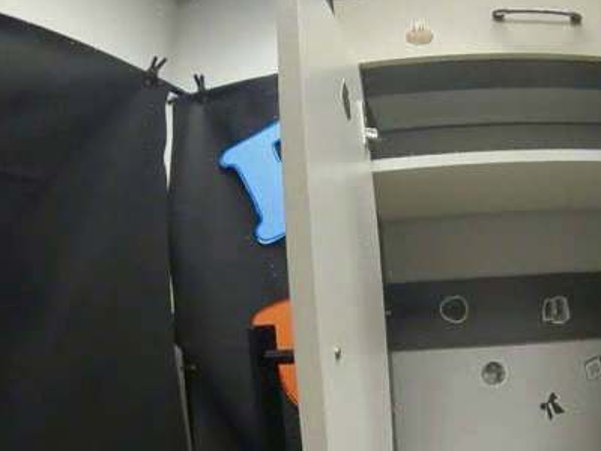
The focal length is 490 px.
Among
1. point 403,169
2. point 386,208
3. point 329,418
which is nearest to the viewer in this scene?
point 329,418

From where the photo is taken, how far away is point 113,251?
3.164 feet

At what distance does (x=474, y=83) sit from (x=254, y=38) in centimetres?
149.1

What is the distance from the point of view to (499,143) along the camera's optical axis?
0.705 metres

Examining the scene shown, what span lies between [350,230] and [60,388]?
2.335ft

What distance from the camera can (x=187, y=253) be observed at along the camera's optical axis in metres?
1.141

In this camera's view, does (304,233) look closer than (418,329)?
Yes

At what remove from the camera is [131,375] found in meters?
0.928

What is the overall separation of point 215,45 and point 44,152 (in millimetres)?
1283

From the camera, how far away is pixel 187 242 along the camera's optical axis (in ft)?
3.765

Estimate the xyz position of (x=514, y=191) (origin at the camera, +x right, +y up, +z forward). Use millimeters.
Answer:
(269, 62, 575)

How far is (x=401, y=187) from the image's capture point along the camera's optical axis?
21.92 inches

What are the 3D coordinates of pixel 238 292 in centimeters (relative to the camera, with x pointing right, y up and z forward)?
(-14.5, -17.3, 109.8)

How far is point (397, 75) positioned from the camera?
0.563m

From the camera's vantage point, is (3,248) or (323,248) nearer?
(323,248)

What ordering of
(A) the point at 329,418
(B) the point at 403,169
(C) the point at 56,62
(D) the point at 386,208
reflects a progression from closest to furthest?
1. (A) the point at 329,418
2. (B) the point at 403,169
3. (D) the point at 386,208
4. (C) the point at 56,62

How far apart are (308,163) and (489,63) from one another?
1.275 feet

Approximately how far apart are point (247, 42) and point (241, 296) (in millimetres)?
1296

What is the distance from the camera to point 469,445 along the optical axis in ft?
2.014

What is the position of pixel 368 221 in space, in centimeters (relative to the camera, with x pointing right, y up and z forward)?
(6.0, 0.5, 42.7)

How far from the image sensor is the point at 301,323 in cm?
23.2

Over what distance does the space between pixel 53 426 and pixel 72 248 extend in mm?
381

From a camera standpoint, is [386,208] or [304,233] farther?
[386,208]
